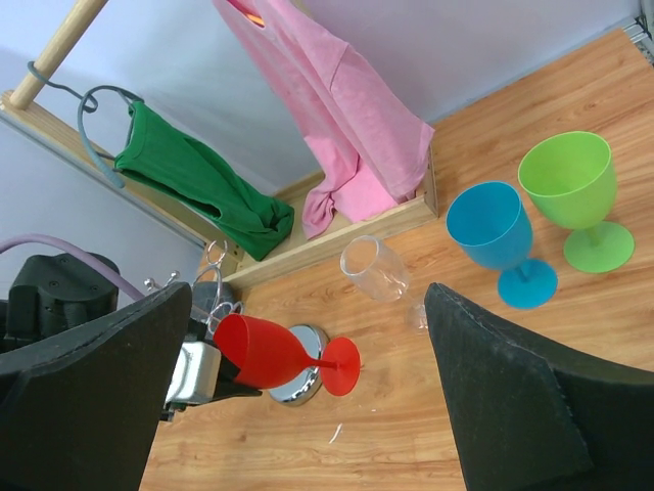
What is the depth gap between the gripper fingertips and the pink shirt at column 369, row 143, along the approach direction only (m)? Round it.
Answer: 0.34m
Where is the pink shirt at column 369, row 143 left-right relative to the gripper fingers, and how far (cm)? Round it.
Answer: 6cm right
